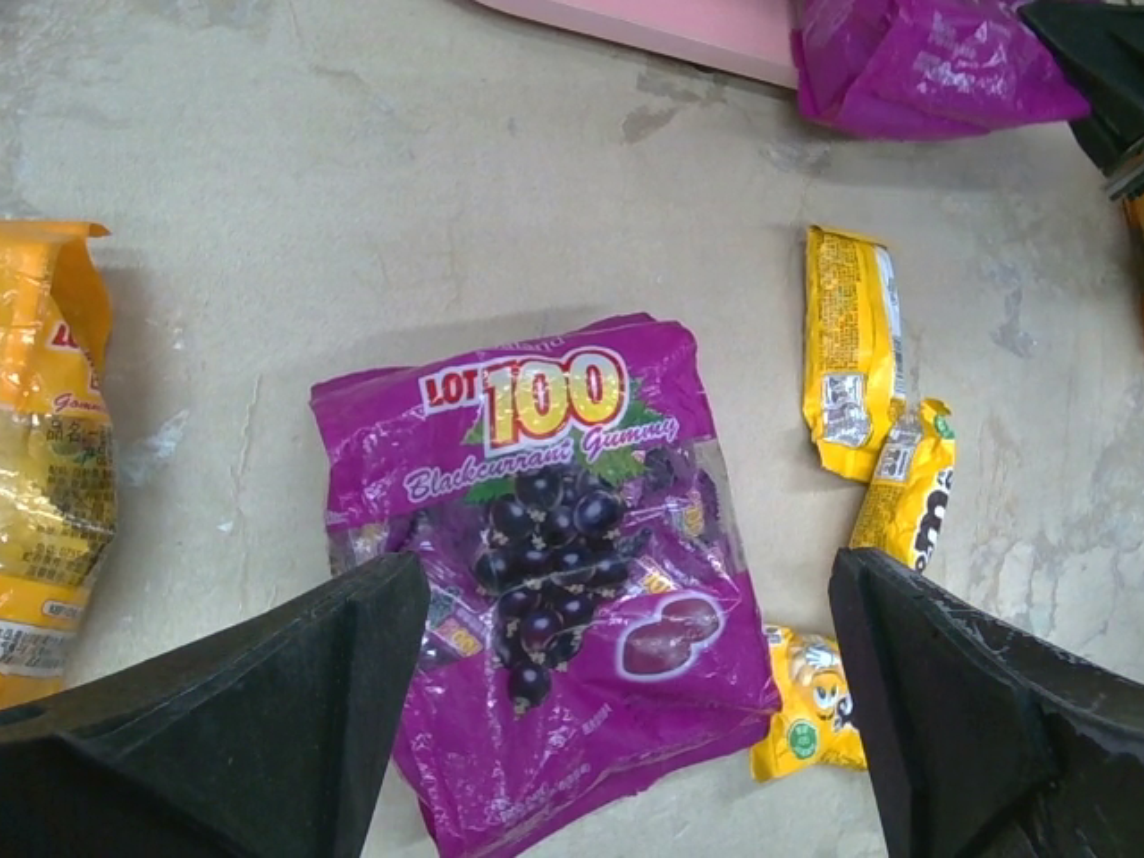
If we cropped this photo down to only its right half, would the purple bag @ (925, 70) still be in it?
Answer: yes
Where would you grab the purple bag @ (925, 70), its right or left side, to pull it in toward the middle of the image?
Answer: left
